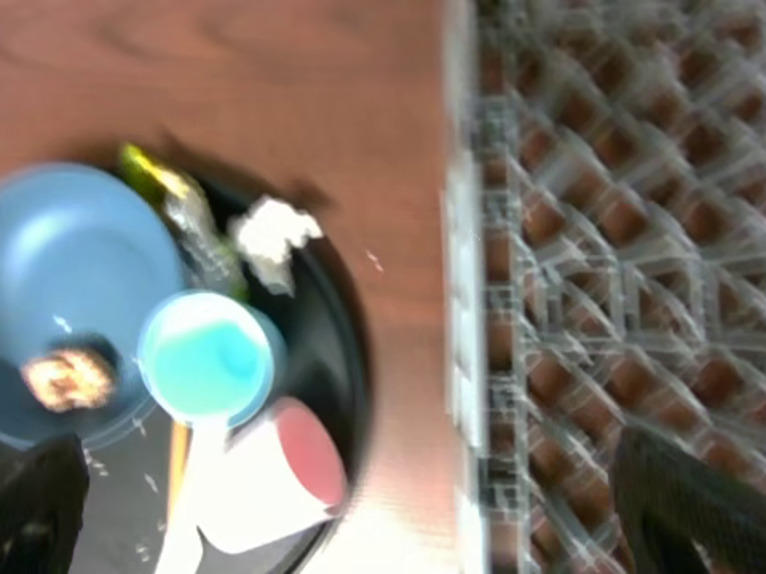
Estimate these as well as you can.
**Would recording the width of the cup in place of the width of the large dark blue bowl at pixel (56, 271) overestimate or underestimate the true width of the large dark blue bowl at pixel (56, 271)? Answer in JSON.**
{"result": "underestimate"}

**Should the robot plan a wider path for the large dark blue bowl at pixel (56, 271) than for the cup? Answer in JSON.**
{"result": "yes"}

